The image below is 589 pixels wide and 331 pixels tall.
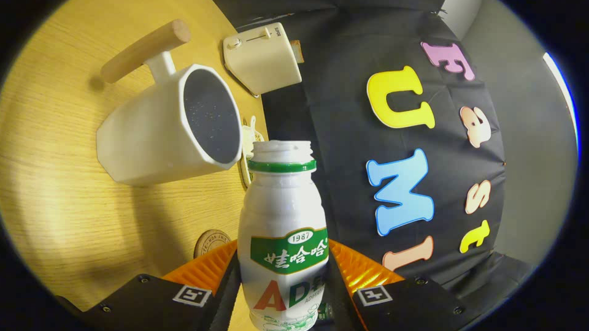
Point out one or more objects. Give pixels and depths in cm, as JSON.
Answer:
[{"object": "bottle", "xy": [283, 235], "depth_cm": 9.3}, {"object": "cup", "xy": [168, 125], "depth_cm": 8.1}]

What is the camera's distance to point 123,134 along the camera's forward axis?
0.086 metres

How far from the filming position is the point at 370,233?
711 millimetres

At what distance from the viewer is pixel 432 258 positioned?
0.680 meters

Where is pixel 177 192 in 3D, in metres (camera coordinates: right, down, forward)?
(-0.118, 0.032, 0.178)

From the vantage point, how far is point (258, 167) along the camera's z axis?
99 millimetres

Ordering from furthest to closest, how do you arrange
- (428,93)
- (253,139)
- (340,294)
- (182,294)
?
(428,93) → (253,139) → (340,294) → (182,294)

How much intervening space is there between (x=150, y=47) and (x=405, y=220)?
876 mm

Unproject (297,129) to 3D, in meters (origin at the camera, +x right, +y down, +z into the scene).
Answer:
(0.011, -0.151, 0.715)

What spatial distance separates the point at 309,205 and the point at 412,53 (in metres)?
0.935

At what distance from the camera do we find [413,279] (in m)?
0.071

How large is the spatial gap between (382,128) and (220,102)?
2.202 ft

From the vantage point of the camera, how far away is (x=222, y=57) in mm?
357

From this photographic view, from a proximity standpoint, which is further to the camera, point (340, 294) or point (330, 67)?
point (330, 67)

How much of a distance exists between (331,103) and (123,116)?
27.22 inches

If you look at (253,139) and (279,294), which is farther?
(253,139)

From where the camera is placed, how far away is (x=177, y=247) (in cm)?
15.3

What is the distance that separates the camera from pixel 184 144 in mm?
85
